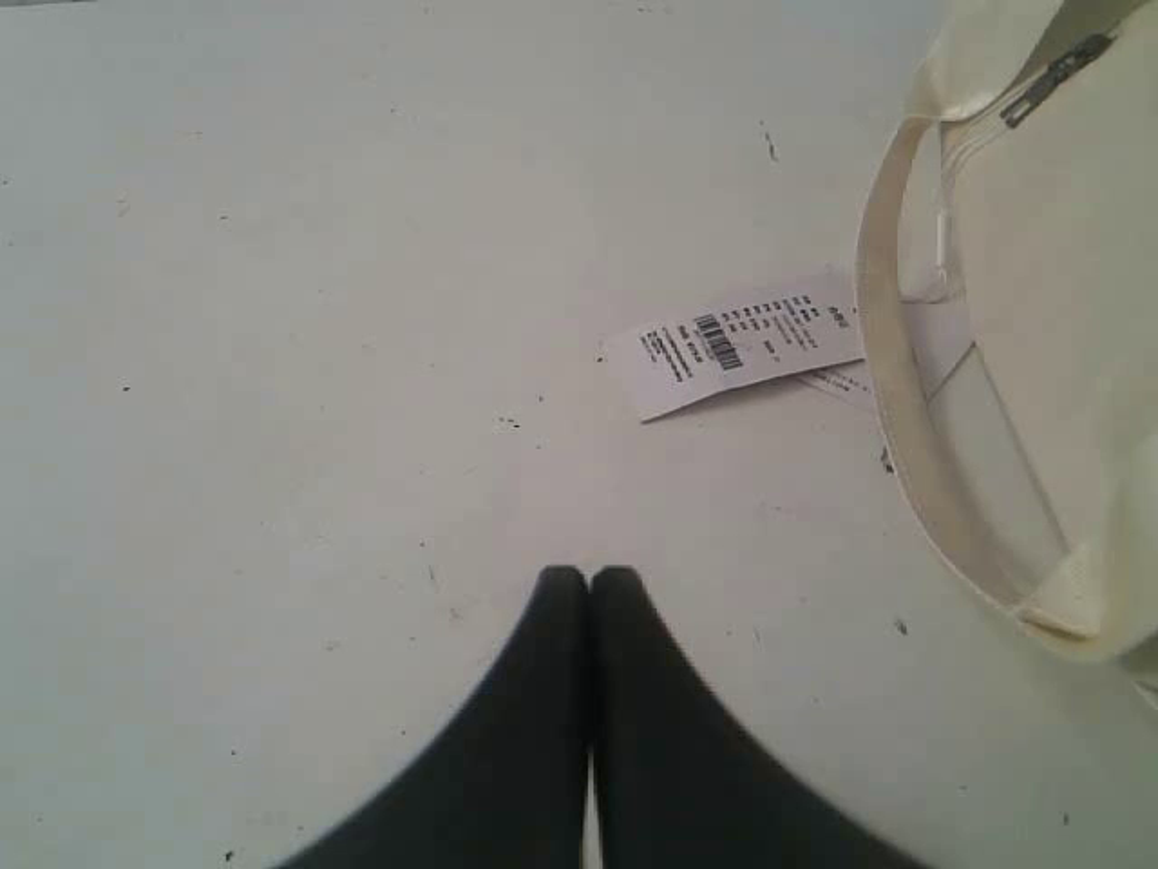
Could you estimate how far the white barcode label is from the camera, in cm? Answer in a sentence. Answer: Its depth is about 35.2 cm.
What's the overall length of the white barcode label, in cm? Tell me briefly. Answer: around 10.1 cm
